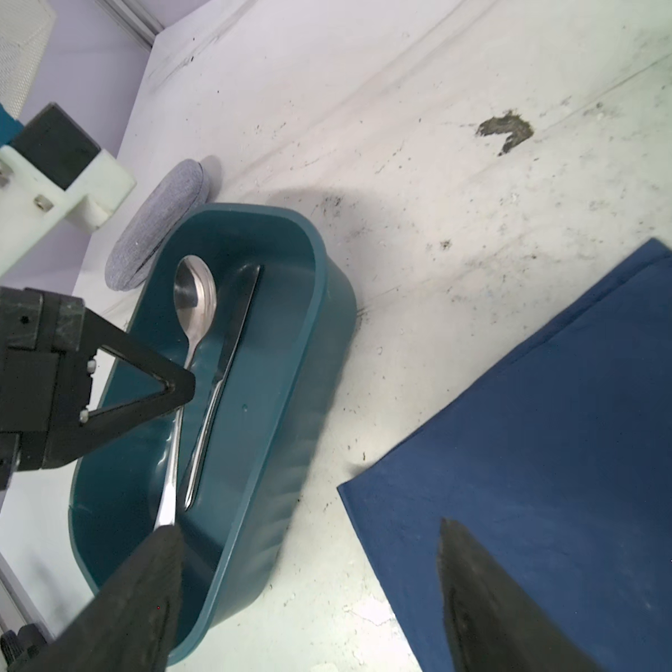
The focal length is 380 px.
Based on this wrist cam shot, is the spoon at (195, 285) left of where the TCP is now? Return a boolean.
True
How far to the side of the end effector does the navy paper napkin at (565, 460) lie? Answer in a sentence.
The lateral shift required before the jaws line up with the navy paper napkin at (565, 460) is 119 mm to the right.
How far in front of the end effector tip, along its axis, is the navy paper napkin at (565, 460)? Answer in a sentence.
The along-axis distance from the fingertips to the navy paper napkin at (565, 460) works out to 62 mm.
